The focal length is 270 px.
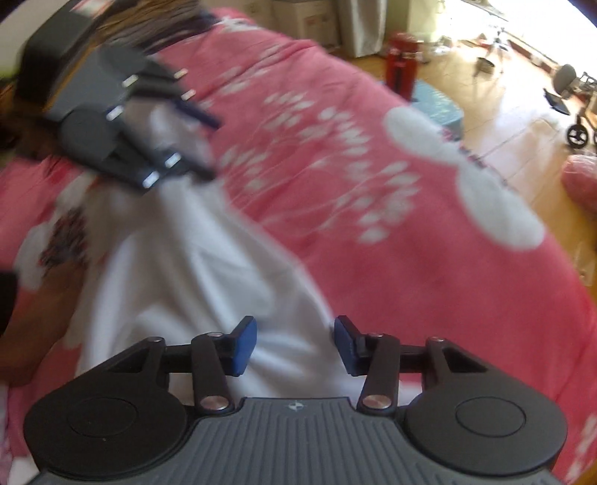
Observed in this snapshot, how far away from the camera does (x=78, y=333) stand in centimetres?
17.1

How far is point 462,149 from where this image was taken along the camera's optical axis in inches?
8.04

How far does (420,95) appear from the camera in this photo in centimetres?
58.4

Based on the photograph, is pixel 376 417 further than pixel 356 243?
No

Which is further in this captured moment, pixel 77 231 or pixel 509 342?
pixel 77 231

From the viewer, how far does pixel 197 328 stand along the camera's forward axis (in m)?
0.144

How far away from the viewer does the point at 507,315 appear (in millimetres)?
142

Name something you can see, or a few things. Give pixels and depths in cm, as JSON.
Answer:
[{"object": "white cotton collared shirt", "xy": [193, 268], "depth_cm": 15.2}]

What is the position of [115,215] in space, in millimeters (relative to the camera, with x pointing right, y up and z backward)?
(-156, 33, -203)

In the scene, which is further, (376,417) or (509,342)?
(509,342)

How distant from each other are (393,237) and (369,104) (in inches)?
5.80

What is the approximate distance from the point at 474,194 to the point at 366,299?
12.6 centimetres

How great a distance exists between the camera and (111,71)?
13.0cm

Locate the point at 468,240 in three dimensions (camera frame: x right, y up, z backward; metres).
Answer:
(0.122, 0.010, -0.167)

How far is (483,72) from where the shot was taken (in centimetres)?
113.9

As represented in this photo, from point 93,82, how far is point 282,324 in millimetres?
198

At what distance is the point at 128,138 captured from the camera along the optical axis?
14.3 centimetres

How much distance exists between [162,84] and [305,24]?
1362 mm
